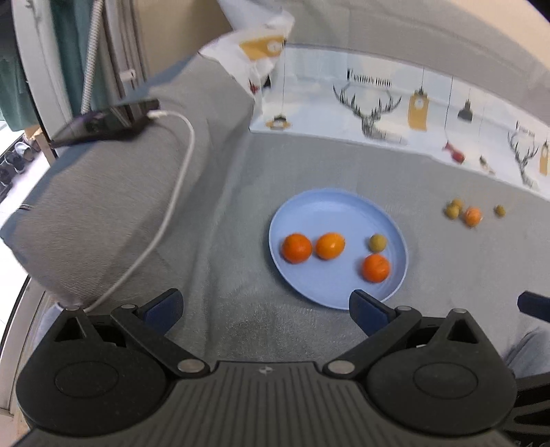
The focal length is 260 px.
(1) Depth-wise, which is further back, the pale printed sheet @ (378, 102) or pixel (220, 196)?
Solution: My answer is the pale printed sheet @ (378, 102).
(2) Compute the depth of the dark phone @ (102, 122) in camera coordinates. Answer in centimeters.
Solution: Maybe 23.3 centimeters.
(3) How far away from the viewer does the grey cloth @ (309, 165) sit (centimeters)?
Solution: Close to 46.1 centimeters.
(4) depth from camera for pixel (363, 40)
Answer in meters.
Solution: The depth is 0.469 meters.
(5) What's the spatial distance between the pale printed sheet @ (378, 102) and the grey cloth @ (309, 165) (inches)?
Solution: About 12.4 inches, straight-line.
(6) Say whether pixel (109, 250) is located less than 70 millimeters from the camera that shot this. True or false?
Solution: false
